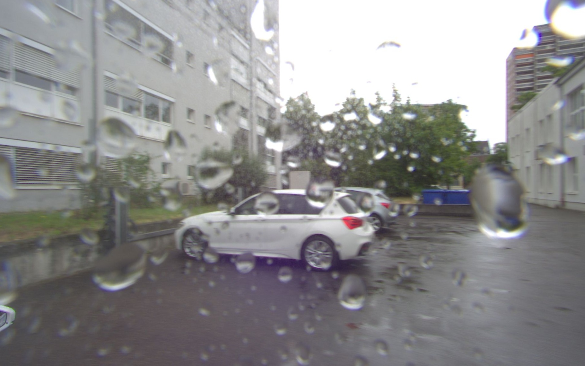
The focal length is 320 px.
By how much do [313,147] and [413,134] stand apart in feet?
57.9

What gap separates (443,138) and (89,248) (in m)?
23.7

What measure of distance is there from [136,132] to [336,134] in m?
30.8

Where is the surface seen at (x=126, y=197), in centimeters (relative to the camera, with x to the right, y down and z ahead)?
(-312, 27, 596)

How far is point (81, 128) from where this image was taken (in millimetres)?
11513

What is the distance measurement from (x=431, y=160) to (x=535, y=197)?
11.8 metres

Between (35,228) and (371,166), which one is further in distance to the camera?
(371,166)

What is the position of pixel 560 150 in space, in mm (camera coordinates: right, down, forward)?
(18899, -2228, 22150)

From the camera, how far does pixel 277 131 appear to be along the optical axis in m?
30.9

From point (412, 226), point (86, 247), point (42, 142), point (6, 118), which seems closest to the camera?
point (86, 247)

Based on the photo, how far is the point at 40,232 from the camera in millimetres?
5497

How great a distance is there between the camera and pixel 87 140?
11700 millimetres

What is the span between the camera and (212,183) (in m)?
12.9

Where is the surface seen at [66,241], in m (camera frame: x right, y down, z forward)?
(-3.83, 0.95, 5.35)

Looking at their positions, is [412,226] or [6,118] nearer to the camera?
[6,118]

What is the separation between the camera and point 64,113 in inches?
436

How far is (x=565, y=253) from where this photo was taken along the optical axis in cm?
712

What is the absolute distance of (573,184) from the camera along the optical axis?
69.1ft

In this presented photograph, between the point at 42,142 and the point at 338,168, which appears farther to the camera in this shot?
the point at 338,168

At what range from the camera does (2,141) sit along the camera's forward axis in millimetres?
9176

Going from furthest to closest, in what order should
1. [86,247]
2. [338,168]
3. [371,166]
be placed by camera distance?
[338,168] → [371,166] → [86,247]

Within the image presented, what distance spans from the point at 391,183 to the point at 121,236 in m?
20.8

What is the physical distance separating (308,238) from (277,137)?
25634 mm
